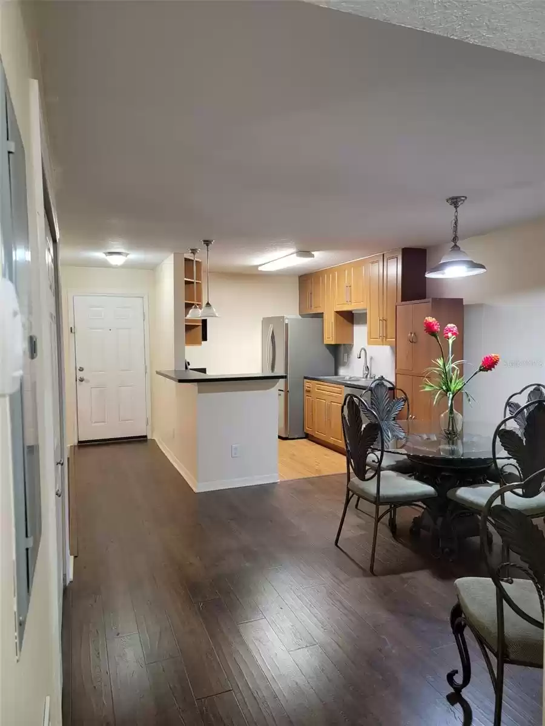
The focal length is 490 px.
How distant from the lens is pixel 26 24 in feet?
4.31

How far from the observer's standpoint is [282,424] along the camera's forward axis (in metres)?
6.91

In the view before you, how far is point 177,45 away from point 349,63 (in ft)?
1.86

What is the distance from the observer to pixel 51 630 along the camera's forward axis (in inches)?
60.3

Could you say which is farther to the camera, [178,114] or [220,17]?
[178,114]

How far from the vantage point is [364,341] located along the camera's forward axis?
6.43 metres

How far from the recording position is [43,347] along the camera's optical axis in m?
1.47

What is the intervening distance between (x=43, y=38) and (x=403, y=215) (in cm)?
282

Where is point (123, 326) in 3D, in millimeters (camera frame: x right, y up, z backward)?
(-2000, 491, -6570)

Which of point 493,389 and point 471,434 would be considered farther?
point 493,389

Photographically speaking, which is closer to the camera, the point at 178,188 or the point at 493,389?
the point at 178,188

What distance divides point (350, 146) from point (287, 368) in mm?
4485

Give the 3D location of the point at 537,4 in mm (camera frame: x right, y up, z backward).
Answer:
(503, 682, -932)

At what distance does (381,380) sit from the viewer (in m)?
4.46

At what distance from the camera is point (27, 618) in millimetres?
953

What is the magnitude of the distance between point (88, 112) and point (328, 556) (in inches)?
110

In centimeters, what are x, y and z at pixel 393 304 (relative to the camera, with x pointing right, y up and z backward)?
(131, 64, -530)

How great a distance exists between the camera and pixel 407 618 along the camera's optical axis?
2494 millimetres

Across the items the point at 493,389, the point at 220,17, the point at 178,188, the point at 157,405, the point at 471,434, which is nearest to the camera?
the point at 220,17

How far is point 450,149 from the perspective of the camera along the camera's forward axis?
242 cm

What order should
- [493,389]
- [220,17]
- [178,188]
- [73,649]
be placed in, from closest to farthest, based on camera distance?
1. [220,17]
2. [73,649]
3. [178,188]
4. [493,389]

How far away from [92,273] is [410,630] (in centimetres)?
559

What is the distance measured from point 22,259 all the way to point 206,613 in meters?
2.20
